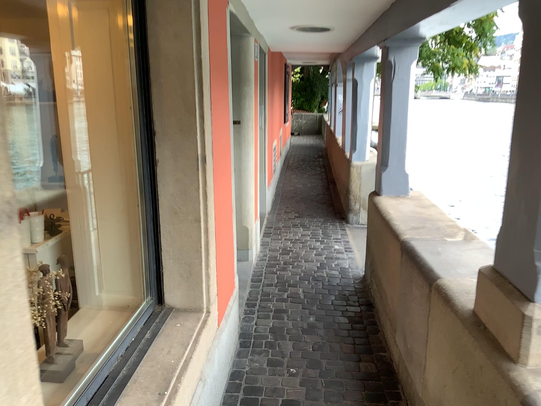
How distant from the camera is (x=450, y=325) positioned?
1.69 m

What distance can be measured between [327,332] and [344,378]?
51 cm

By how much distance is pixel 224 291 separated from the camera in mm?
2391

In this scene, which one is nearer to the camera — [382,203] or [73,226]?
[73,226]

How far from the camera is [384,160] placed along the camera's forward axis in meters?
3.42

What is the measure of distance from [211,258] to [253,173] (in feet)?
7.26

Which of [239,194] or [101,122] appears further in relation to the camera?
[239,194]

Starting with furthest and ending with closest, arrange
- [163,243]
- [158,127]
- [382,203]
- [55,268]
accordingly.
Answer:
[382,203], [163,243], [158,127], [55,268]

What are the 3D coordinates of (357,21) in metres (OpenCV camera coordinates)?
(0.72, -1.45, 3.57)

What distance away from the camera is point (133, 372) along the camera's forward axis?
5.16 ft

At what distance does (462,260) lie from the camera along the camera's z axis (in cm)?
211

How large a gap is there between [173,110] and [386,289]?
1.72 m

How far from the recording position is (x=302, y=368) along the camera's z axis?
2.52 m

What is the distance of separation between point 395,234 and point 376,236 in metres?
0.64

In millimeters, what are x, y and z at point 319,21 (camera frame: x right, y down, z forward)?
(427, -1464, 3613)

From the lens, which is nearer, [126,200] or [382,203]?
[126,200]

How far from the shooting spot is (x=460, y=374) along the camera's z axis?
1.57m

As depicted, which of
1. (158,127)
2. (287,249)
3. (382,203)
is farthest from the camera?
(287,249)

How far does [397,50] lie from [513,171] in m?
2.03

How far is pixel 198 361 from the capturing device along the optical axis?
5.81 feet

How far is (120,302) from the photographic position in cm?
217

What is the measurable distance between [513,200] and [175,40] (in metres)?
1.34

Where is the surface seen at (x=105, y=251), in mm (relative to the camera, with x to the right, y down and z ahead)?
(-756, 228, 2117)
